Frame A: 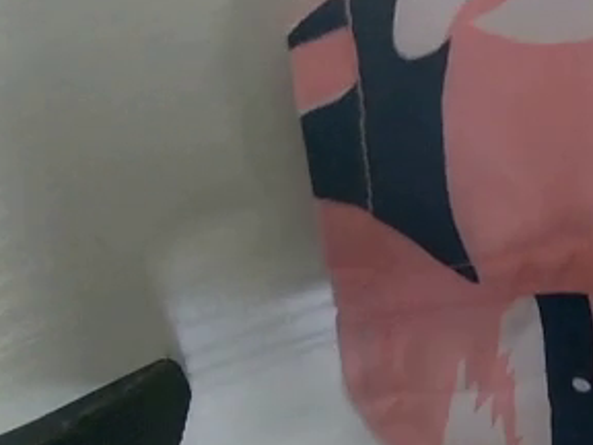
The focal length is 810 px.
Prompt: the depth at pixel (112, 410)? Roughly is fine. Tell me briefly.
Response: Depth: 12 cm.

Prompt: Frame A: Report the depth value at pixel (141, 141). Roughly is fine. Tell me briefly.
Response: Approximately 14 cm.

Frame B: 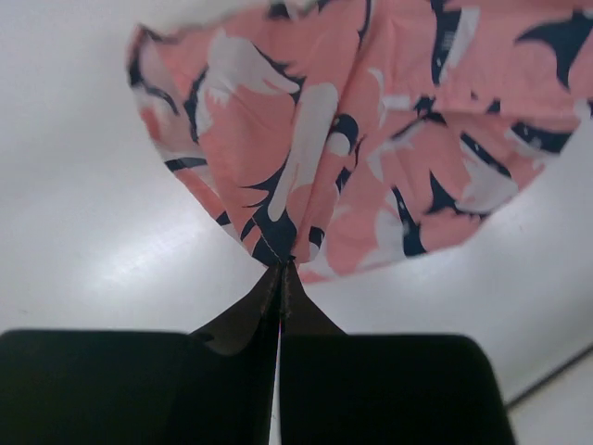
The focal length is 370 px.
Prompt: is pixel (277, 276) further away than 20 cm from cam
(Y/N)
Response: N

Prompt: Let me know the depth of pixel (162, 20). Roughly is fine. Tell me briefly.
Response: I'd estimate 36 cm.

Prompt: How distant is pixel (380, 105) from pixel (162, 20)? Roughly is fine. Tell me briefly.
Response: Around 25 cm.

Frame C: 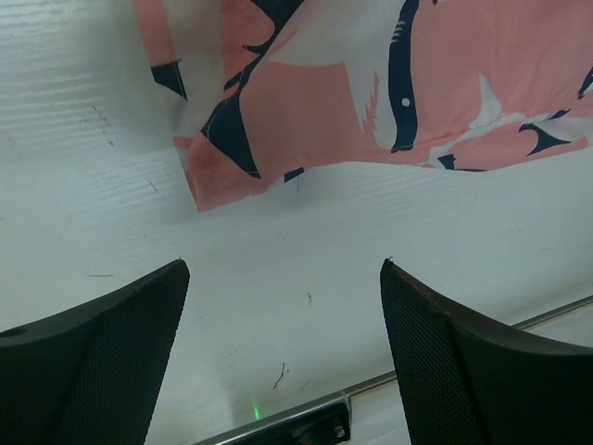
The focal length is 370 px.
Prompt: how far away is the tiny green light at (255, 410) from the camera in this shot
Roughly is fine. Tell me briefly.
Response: Looks like 36 cm.

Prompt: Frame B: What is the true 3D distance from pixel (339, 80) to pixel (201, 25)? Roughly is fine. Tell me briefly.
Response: Roughly 20 cm.

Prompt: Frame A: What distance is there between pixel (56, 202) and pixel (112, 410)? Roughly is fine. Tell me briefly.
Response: 4 cm

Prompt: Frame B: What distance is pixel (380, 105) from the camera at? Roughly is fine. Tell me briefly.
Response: It's about 26 cm away.

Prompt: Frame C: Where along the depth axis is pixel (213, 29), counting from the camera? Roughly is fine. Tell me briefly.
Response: Around 16 cm.

